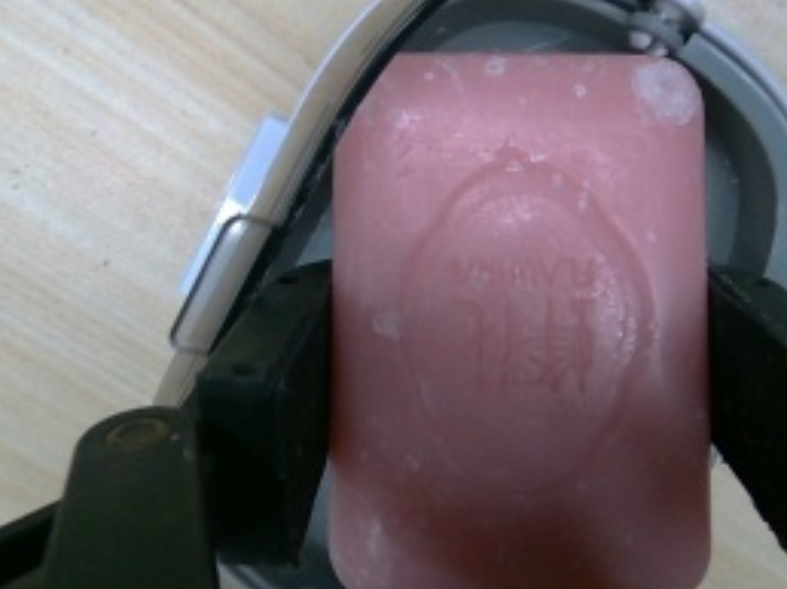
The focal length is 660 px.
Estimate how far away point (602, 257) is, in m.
0.08
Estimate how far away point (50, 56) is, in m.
0.14
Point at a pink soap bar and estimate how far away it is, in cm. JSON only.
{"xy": [523, 404], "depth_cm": 8.4}
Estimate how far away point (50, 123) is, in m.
0.15
